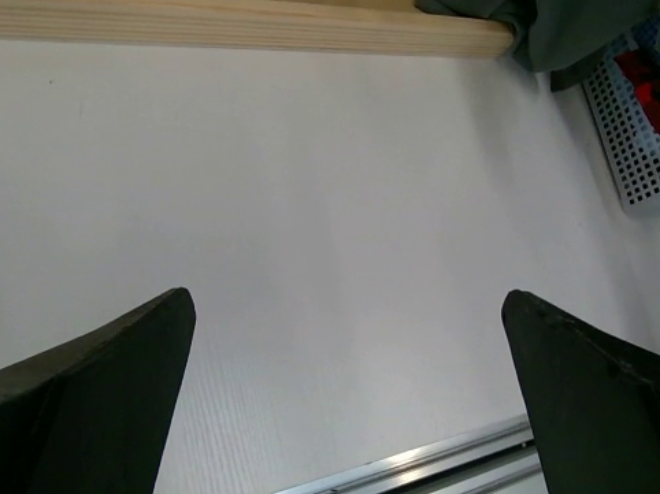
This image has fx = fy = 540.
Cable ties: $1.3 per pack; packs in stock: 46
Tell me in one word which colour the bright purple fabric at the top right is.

Green

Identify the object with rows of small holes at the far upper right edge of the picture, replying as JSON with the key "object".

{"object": "perforated basket"}

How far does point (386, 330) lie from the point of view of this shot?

47.7 centimeters

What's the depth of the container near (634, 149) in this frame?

62.3 centimeters

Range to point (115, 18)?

42.1 centimeters

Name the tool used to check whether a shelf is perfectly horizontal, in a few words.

A spirit level

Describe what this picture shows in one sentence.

A gripper's two dark fingers reach over a mostly bare white surface, with a pale wooden edge and dark green fabric at the top, a perforated basket at the upper right and a metal rail at the bottom.

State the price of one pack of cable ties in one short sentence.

One pack of cable ties costs $1.3.

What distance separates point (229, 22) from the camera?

45.7 centimeters

